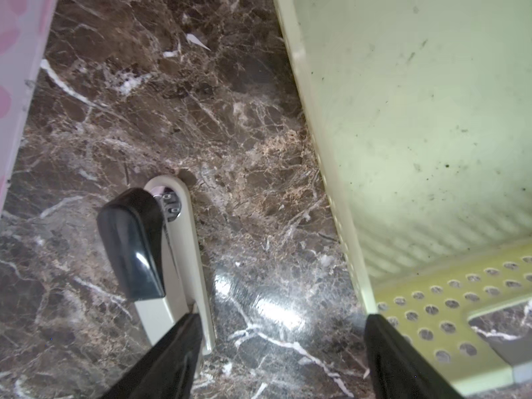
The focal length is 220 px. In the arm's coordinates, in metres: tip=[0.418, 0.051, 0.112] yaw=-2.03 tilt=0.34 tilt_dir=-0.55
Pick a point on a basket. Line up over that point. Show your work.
Basket: at (455, 97)
Where the gripper would land: (279, 244)
Error right in the image ≈ 0.138 m
Error up in the image ≈ 0.112 m
Image right, in the arm's axes = (cos(yaw), sin(yaw)) = (cos(-2.03), sin(-2.03)) = (-0.443, -0.896)
Image up, in the arm's axes = (-sin(yaw), cos(yaw)) = (0.896, -0.443)
Move = error right · image right + error up · image up = 0.138 · (-0.443, -0.896) + 0.112 · (0.896, -0.443) = (0.039, -0.173) m
Target = tip + move = (0.418, 0.051) + (0.039, -0.173) = (0.457, -0.122) m
Distance to move = √(0.039² + (-0.173)²) = 0.177 m
Lined up to begin with (within 0.02 m)? 0.177 ≥ 0.02, so no
